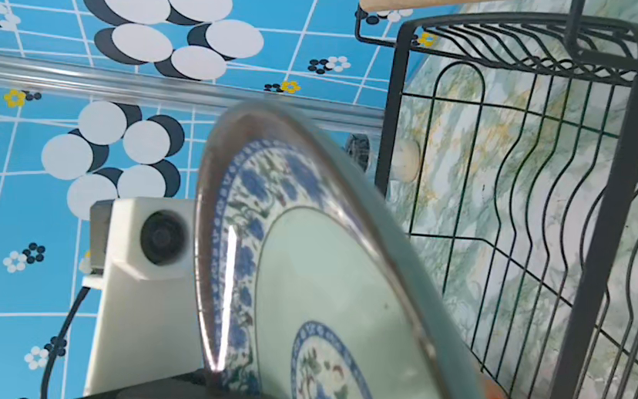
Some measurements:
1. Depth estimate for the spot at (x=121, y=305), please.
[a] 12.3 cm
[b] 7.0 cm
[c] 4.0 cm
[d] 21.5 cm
[d] 21.5 cm
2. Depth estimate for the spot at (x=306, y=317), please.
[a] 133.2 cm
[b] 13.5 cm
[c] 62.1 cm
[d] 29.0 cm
[b] 13.5 cm
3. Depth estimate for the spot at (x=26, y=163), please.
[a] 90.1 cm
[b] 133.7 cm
[a] 90.1 cm
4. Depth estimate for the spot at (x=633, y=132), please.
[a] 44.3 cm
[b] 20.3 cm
[b] 20.3 cm
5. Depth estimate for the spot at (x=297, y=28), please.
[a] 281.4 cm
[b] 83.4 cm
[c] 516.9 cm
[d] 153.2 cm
[b] 83.4 cm
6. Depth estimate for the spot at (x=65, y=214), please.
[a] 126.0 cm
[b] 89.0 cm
[b] 89.0 cm
